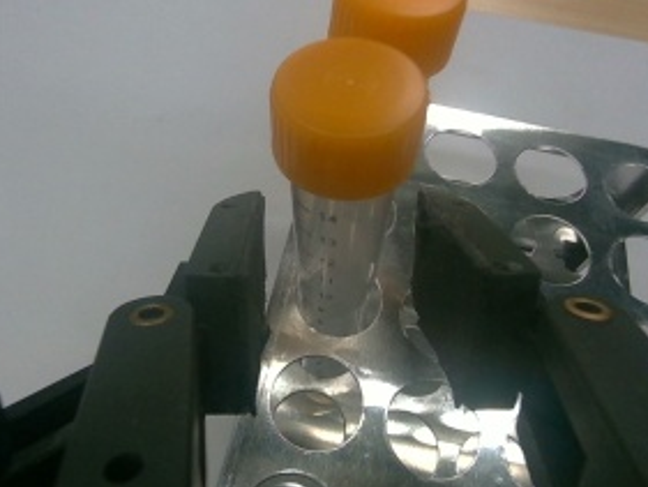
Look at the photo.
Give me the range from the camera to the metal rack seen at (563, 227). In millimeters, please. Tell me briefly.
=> Roughly 124 mm from the viewpoint.
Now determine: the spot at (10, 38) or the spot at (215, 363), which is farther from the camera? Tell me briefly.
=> My answer is the spot at (10, 38).
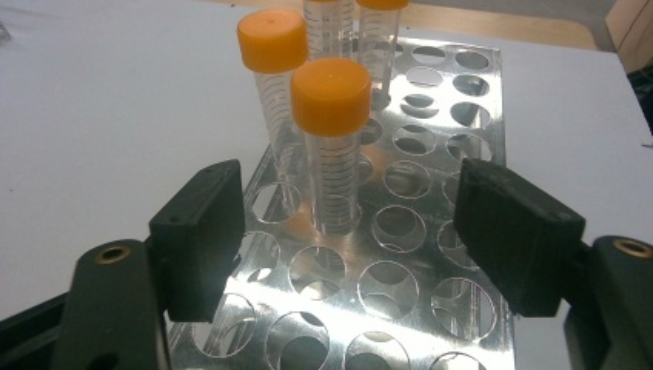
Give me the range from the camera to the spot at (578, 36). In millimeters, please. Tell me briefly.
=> Roughly 372 mm from the viewpoint.
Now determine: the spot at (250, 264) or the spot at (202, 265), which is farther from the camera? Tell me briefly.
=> My answer is the spot at (250, 264).
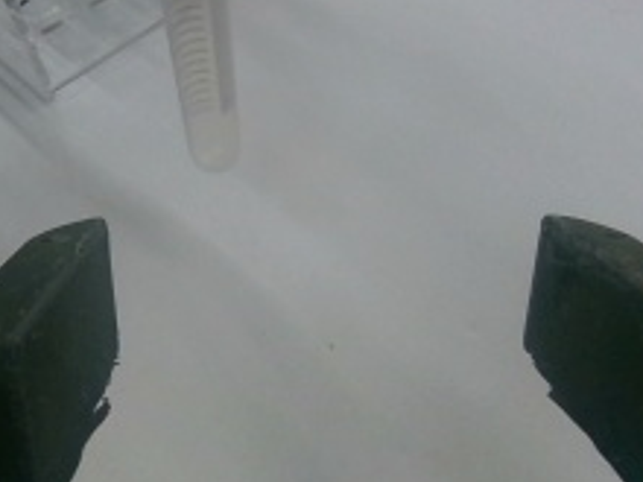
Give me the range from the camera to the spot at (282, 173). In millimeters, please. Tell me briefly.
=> Roughly 247 mm from the viewpoint.
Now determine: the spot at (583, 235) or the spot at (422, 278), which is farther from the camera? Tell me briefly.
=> My answer is the spot at (422, 278).
